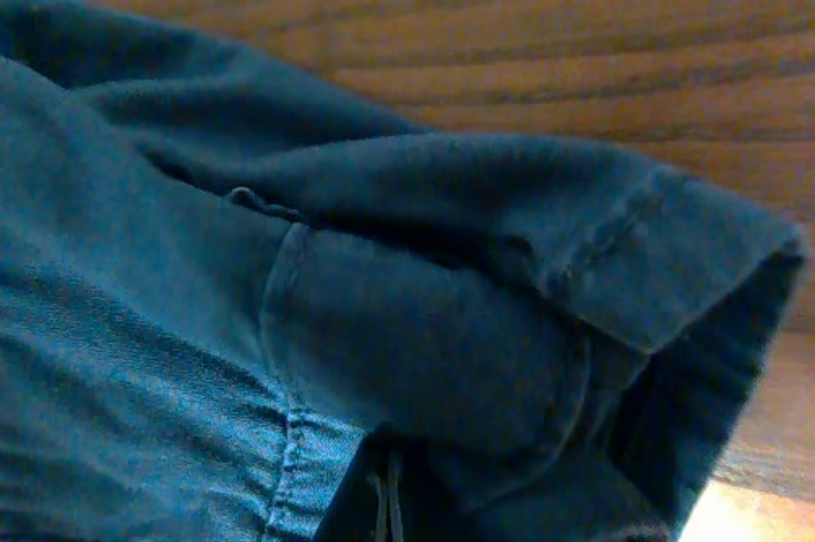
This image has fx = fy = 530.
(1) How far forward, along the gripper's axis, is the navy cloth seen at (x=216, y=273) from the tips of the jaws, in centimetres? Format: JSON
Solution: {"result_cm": 1.6}
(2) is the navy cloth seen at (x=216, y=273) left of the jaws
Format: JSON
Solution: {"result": true}
